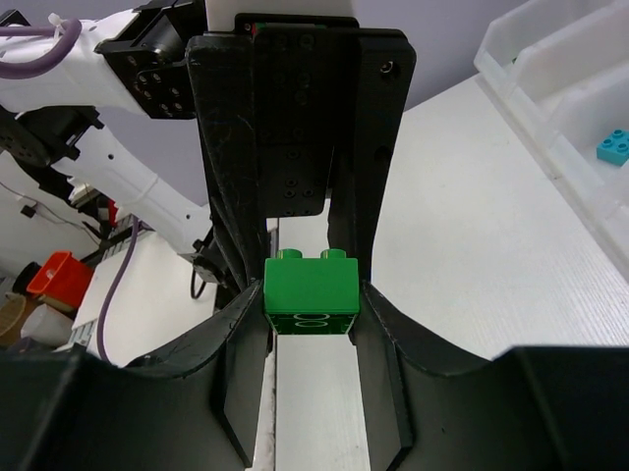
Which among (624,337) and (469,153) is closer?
(624,337)

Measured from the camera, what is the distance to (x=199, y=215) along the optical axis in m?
0.535

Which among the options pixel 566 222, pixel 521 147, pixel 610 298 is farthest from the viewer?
pixel 521 147

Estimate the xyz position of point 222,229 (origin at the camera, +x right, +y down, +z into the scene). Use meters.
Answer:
(-0.045, -0.002, 0.199)

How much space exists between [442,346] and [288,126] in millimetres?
117

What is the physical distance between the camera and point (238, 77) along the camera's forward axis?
13.5cm

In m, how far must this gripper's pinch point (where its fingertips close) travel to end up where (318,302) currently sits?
0.022

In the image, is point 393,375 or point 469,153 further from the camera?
point 469,153

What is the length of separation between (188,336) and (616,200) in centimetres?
42.5

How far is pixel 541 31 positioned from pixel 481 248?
0.389 m

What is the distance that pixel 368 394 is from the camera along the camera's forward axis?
10.9cm

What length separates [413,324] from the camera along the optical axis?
9.7 centimetres

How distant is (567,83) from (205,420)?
64.9 cm

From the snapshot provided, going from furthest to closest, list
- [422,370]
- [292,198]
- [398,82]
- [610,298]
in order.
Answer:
[610,298] > [292,198] > [398,82] > [422,370]

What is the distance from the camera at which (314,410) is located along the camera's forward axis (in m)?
0.460

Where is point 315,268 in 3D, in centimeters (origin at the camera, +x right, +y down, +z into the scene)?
(0.2, 1.2, 13.2)

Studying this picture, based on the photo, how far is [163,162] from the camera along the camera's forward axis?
32.03 inches

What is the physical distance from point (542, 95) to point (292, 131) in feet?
1.723

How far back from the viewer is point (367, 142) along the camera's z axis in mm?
157

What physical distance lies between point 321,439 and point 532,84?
1.761ft

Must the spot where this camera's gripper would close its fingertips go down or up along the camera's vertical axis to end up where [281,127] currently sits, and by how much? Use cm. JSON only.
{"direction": "up", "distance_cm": 6.7}

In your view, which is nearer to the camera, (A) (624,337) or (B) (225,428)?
(B) (225,428)

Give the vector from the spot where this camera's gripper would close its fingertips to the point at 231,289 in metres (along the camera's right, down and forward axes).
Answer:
(-0.127, 0.069, 0.470)

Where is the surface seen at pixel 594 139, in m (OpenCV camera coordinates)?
(0.333, -0.111, 0.450)

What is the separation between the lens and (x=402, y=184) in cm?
60.3

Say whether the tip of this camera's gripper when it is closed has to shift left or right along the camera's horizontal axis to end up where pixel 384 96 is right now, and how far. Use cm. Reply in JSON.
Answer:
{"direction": "right", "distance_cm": 2.8}

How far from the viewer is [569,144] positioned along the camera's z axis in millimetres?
429
